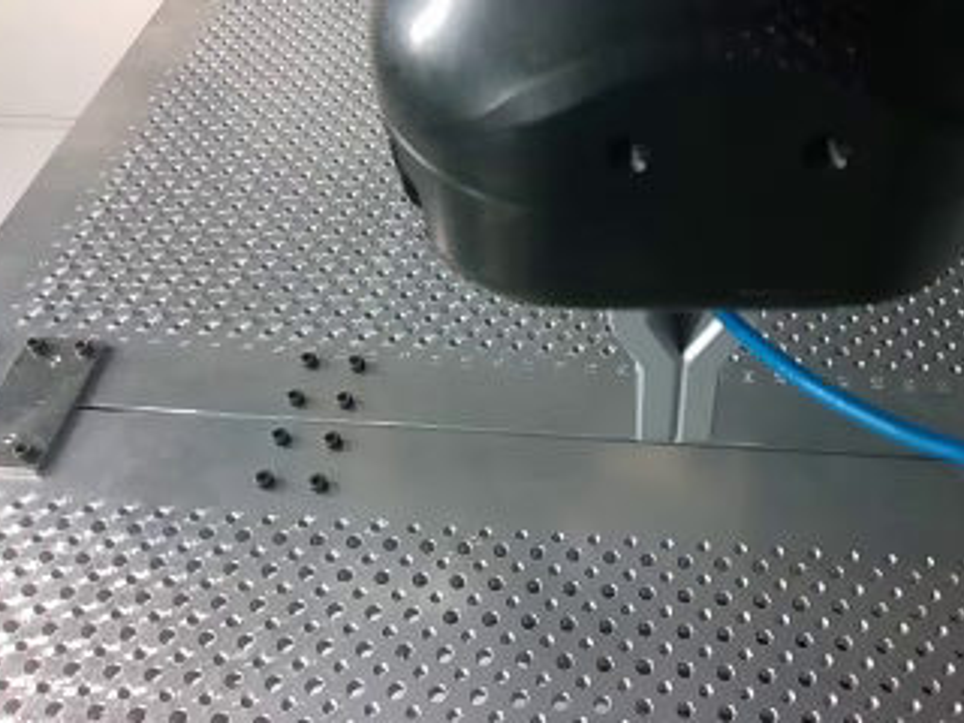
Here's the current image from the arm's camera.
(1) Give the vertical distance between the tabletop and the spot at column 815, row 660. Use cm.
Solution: 0.0
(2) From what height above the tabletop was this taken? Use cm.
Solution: 43.9
